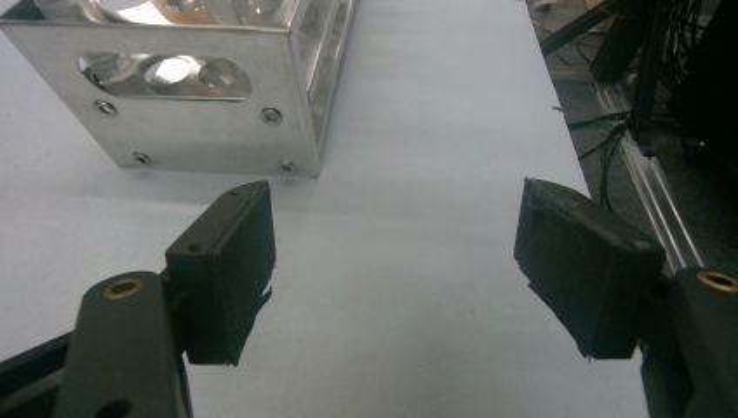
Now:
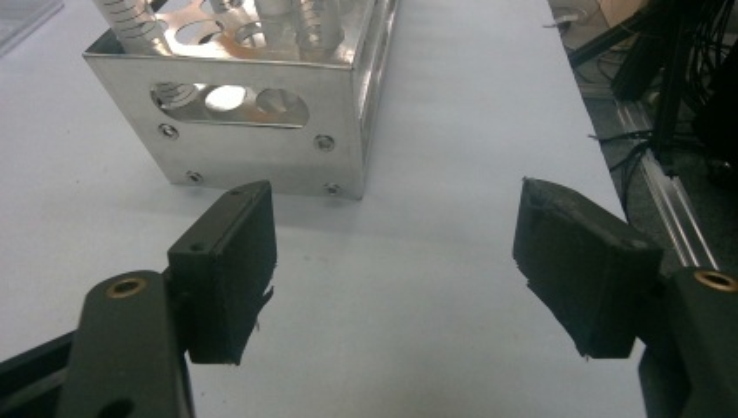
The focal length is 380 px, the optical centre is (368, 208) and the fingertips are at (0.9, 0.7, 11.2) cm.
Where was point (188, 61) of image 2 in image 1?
[114, 28]
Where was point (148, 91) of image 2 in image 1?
[79, 64]
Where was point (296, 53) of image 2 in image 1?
[233, 17]
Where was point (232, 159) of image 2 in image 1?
[178, 137]
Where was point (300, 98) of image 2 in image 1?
[240, 67]
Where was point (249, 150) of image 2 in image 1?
[195, 127]
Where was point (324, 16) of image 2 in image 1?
out of view
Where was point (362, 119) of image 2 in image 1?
[311, 91]
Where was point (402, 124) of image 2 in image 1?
[362, 99]
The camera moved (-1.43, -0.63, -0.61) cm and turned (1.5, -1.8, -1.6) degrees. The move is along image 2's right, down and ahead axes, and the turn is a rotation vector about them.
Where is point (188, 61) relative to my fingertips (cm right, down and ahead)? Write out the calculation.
Same point in image 1: (114, 28)
Lens distortion: small
Corrected for the turn = (114, 28) rotated by (-1.5, 1.8, 1.6) degrees = (139, 37)
Disparity in x = 139 − 188 = -49 px
Pixels from centre = 139 − 368 = -229 px
Depth = (focal length × move right − pixels from centre × move ahead) / disparity = (380 × (-1.43) − (-229) × (-0.61)) / (-49) = (-543.4 − 139.69) / (-49) = -683.09 / (-49) = 13.9 cm
Right of the camera = (x − centre x) × depth / focal length = (188 − 368) × 13.9 / 380 = -6.6 cm
Down from the camera = (y − centre y) × depth / focal length = (61 − 208) × 13.9 / 380 = -5.4 cm
From the fingertips = (right, down, depth) − fingertips = (-6.6, -5.4, 13.9) − (0.9, 0.7, 11.2) = (-7.5, -6.1, 2.7) cm
Is that point where the fingertips would close? no
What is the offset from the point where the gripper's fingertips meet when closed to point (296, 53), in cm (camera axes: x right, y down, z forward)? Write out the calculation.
Same point in image 1: (233, 17)
Lens distortion: small
Corrected for the turn = (233, 17) rotated by (-1.5, 1.8, 1.6) degrees = (253, 28)
Disparity in x = 253 − 296 = -43 px
Pixels from centre = 253 − 368 = -115 px
Depth = (focal length × move right − pixels from centre × move ahead) / disparity = (380 × (-1.43) − (-115) × (-0.61)) / (-43) = (-543.4 − 70.15) / (-43) = -613.55 / (-43) = 14.3 cm
Right of the camera = (x − centre x) × depth / focal length = (296 − 368) × 14.3 / 380 = -2.7 cm
Down from the camera = (y − centre y) × depth / focal length = (53 − 208) × 14.3 / 380 = -5.8 cm
From the fingertips = (right, down, depth) − fingertips = (-2.7, -5.8, 14.3) − (0.9, 0.7, 11.2) = (-3.6, -6.5, 3.1) cm
Is that point where the fingertips would close? no
